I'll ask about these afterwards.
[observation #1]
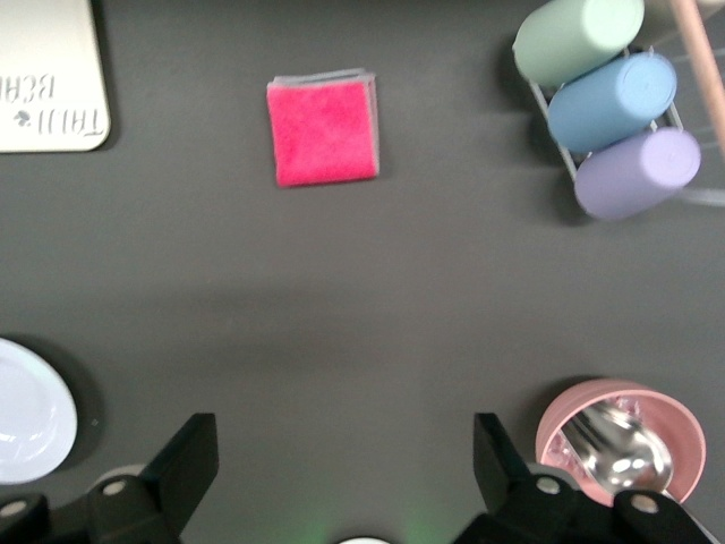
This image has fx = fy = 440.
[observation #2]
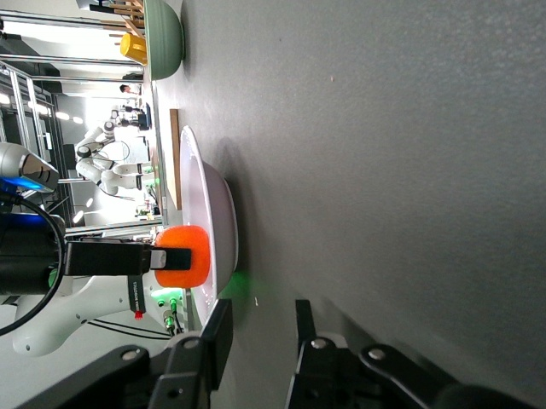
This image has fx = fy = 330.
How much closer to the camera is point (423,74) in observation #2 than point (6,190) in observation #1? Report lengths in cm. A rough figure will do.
45 centimeters
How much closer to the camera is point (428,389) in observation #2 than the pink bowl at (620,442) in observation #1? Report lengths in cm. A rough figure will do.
46 centimeters
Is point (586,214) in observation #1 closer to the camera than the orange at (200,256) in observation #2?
Nope
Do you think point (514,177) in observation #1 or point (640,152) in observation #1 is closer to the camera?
Point (640,152) in observation #1
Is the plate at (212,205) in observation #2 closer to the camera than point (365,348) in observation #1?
Yep
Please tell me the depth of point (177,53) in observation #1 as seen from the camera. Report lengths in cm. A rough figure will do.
50 centimeters
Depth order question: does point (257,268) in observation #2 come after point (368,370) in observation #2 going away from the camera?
Yep
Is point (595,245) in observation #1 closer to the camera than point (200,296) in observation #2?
Nope
